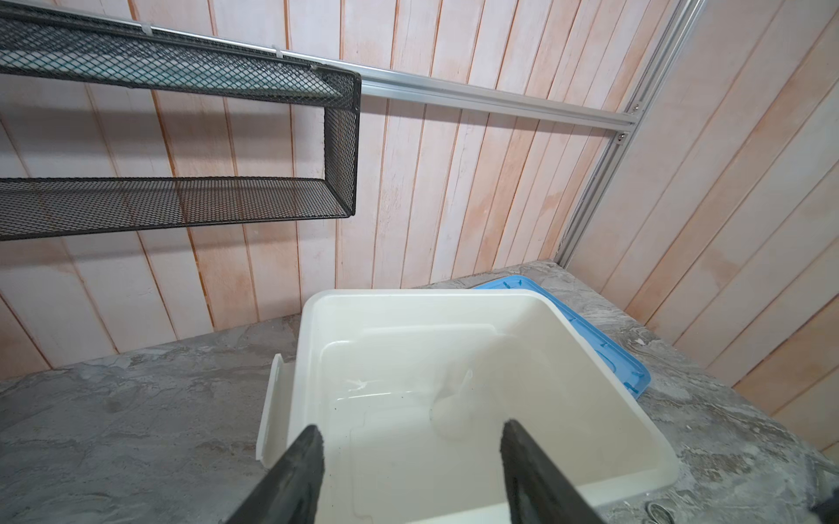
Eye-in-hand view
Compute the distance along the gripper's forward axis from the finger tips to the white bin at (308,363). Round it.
The forward offset of the white bin at (308,363) from the gripper's fingertips along the tool axis is 6 in.
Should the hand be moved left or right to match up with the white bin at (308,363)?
The white bin at (308,363) lies to the gripper's left.
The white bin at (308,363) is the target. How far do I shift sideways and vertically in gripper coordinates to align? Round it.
To center the white bin at (308,363) on the tool axis, the gripper moves 4 in left and 4 in down.
